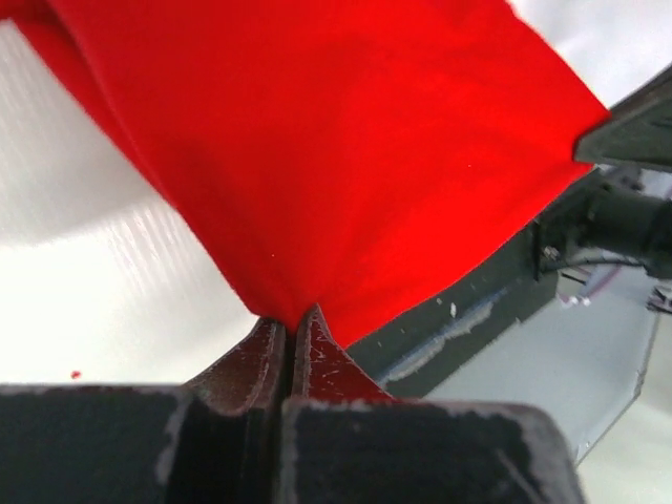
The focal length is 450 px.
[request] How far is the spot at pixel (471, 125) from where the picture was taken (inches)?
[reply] 8
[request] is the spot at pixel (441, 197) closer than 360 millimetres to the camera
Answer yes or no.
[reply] Yes
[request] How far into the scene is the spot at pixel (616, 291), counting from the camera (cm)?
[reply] 62
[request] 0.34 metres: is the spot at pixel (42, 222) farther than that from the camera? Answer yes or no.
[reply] No
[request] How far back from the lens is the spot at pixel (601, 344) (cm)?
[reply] 65
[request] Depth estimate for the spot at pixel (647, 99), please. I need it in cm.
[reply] 23
